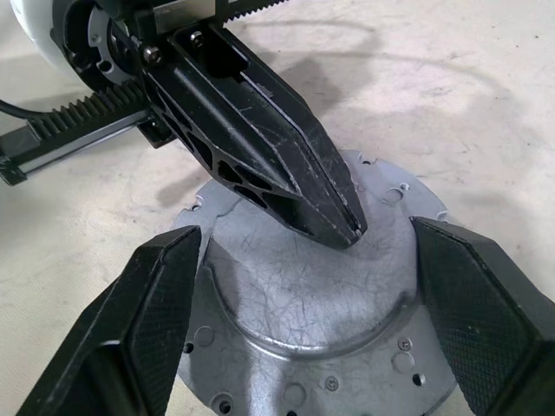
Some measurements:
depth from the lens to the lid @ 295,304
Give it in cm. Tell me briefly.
9.3 centimetres from the camera.
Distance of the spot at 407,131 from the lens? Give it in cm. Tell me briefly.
Somewhere near 17.1 centimetres.
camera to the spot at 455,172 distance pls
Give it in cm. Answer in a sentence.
I'd estimate 15.3 centimetres.
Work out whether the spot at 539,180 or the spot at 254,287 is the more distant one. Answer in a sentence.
It's the spot at 539,180.
